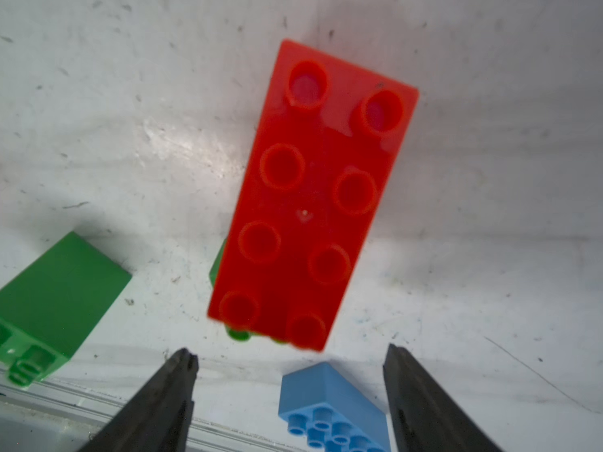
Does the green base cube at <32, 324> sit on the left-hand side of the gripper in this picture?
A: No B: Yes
B
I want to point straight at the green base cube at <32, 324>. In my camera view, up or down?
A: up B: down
A
